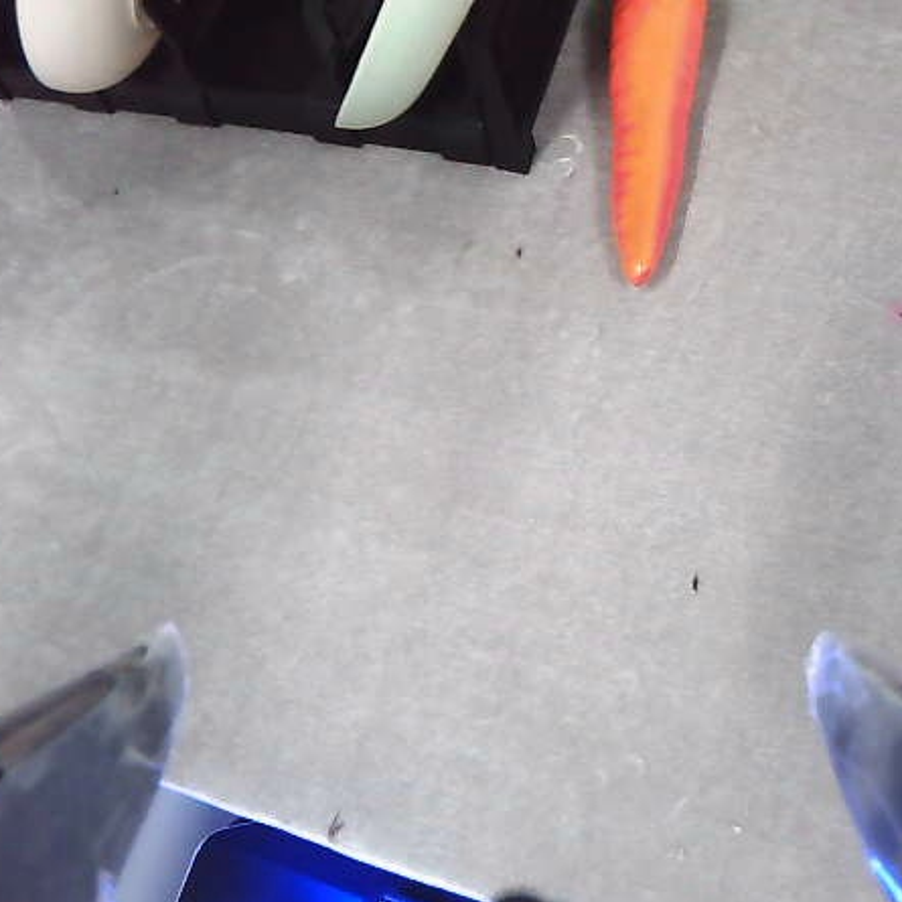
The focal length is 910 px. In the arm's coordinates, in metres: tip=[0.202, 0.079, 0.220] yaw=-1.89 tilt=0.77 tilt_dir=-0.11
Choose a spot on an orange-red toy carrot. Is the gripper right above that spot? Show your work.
Orange-red toy carrot: pixel (657, 39)
Spot straight below the gripper: (610, 772)
Gap right in the image: about 0.031 m
Gap up in the image: about 0.284 m
Image right, in the arm's axes = (cos(yaw), sin(yaw)) = (cos(-1.89), sin(-1.89)) = (-0.314, -0.949)
Image up, in the arm's axes = (-sin(yaw), cos(yaw)) = (0.949, -0.314)
Move = gap right * image right + gap up * image up = 0.031 * (-0.314, -0.949) + 0.284 * (0.949, -0.314) = (0.260, -0.119) m
New position = tip + move = (0.202, 0.079) + (0.260, -0.119) = (0.462, -0.040) m
Length of the move = sqrt(0.260^2 + (-0.119)^2) = 0.286 m
Lined up (within 0.02 m)? 0.286 >= 0.02, so no
